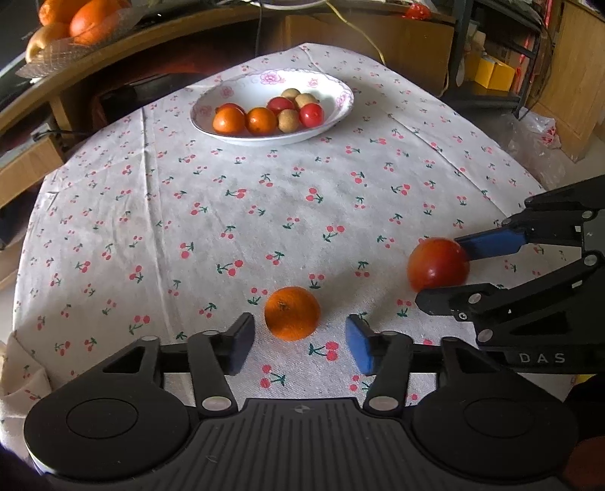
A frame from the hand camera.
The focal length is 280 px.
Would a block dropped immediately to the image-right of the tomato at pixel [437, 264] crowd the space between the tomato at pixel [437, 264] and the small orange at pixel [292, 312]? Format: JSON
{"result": "no"}
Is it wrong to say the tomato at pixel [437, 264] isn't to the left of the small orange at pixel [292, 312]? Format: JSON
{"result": "no"}
